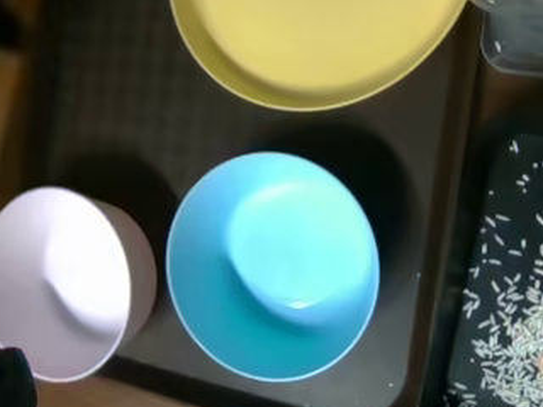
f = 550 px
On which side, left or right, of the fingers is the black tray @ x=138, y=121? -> left
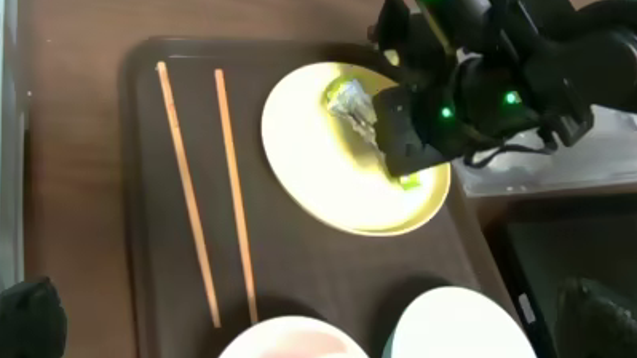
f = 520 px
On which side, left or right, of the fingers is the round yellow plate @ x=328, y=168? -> right
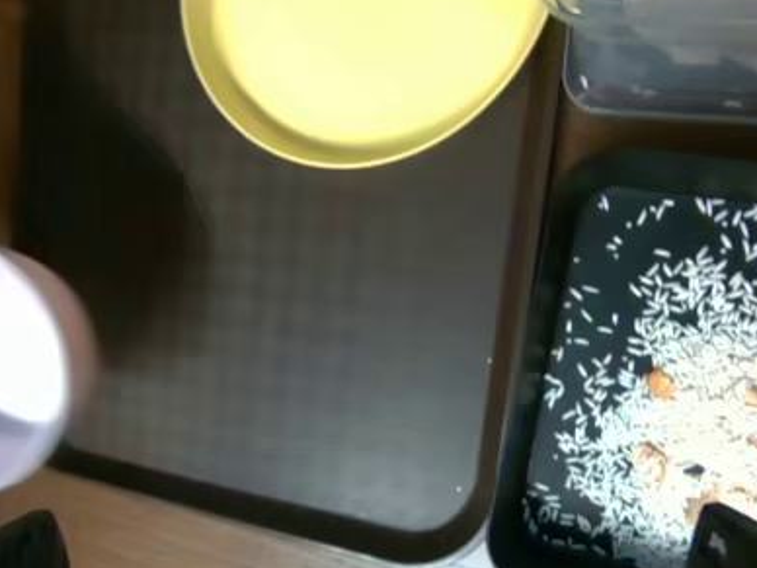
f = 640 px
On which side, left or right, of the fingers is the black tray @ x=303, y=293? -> left
